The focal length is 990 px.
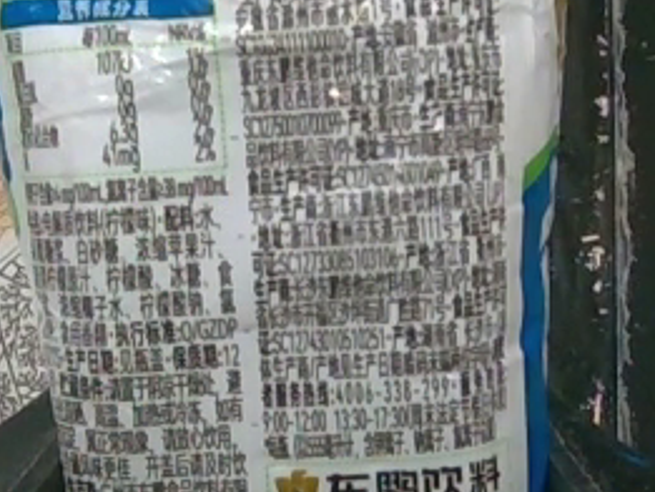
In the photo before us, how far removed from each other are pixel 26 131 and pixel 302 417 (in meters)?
0.037

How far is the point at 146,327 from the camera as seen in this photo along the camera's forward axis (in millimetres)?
90

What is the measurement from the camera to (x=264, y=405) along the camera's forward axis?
0.297 ft

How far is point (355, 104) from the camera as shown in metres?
0.087

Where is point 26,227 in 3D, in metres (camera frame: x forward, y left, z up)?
(0.093, 0.029, 0.002)

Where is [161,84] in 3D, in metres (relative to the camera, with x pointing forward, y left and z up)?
(0.087, 0.015, 0.014)

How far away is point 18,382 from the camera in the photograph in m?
0.263

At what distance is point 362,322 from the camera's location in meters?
0.090

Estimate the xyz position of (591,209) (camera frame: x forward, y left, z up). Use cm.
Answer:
(31.4, -8.4, 1.2)

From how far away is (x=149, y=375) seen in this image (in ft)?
0.298

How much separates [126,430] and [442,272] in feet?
0.108

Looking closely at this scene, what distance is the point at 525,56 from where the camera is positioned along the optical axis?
3.55 inches

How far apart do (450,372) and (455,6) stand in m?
0.033

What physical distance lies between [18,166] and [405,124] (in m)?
0.036

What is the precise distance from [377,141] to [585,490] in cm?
3.8

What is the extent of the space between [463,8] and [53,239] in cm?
4.3

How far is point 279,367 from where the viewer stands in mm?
90

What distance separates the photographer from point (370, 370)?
0.296 ft
